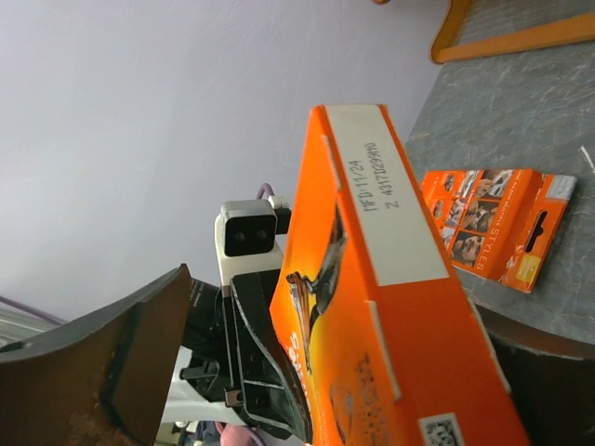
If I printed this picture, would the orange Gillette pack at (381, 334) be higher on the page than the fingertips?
no
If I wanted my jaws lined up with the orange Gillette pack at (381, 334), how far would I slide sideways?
0.019 m to the right
